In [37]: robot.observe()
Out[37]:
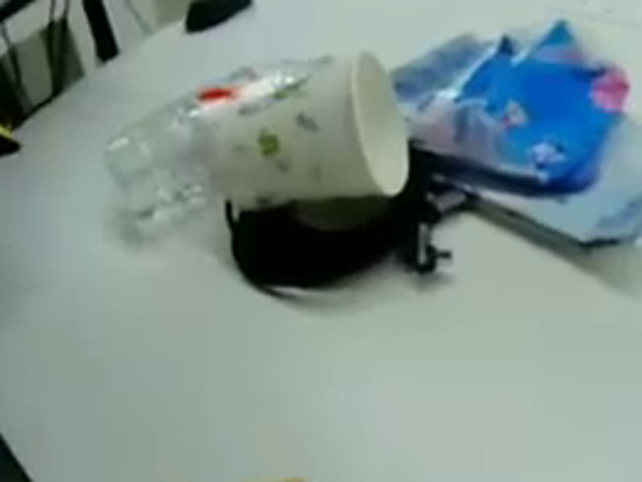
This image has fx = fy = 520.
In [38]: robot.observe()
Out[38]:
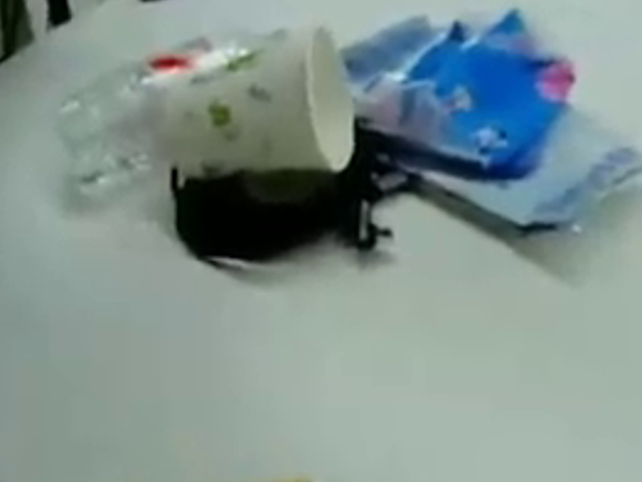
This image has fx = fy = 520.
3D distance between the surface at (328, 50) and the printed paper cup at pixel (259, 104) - 0.043 m
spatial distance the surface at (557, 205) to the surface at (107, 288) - 0.228 m
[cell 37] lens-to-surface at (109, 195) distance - 0.359 m
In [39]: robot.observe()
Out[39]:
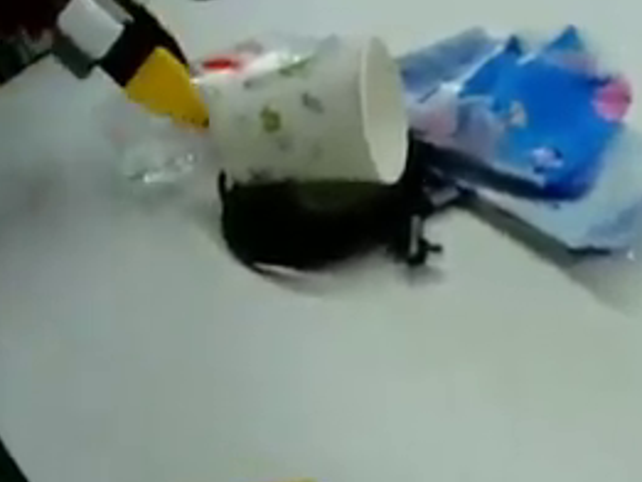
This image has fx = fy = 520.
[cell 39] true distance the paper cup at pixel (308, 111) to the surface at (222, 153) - 0.055 m
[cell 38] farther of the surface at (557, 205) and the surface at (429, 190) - the surface at (429, 190)
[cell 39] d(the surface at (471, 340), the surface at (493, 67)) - 0.202 m
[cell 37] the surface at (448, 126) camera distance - 0.275 m
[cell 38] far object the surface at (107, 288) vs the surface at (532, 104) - the surface at (532, 104)
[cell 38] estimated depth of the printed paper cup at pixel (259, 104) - 0.224 m
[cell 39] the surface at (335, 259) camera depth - 0.249 m
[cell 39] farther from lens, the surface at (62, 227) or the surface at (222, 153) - the surface at (62, 227)
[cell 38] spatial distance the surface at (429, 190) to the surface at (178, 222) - 0.136 m
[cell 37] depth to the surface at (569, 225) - 0.225 m
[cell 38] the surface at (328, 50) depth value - 0.235 m
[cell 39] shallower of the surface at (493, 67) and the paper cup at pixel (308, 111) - the paper cup at pixel (308, 111)
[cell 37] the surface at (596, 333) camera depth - 0.193 m
